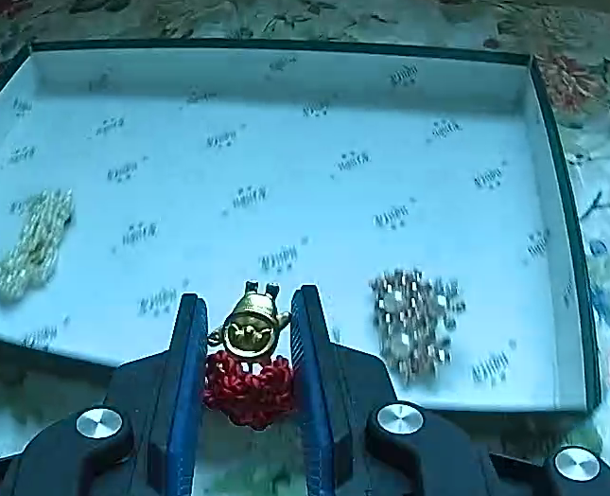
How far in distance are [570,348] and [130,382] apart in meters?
0.19

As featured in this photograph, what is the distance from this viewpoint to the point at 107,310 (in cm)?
25.8

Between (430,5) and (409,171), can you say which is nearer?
(409,171)

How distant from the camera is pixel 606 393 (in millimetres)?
224

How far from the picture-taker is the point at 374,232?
0.920 ft

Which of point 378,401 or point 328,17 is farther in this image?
point 328,17

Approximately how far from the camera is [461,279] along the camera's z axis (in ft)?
0.86

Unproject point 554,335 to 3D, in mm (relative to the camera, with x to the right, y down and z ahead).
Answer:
(111, 41, 240)

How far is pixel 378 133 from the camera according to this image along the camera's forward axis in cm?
32.2

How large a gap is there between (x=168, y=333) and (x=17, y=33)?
0.37 metres

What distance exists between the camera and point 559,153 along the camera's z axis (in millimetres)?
262

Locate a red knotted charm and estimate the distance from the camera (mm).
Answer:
(248, 390), 118 mm

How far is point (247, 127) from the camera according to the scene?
33.0 cm

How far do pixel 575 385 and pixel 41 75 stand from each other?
37.0 centimetres

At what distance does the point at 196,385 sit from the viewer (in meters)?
0.09

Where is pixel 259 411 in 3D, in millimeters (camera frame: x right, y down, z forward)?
(-9, 35, 119)

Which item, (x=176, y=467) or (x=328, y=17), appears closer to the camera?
(x=176, y=467)
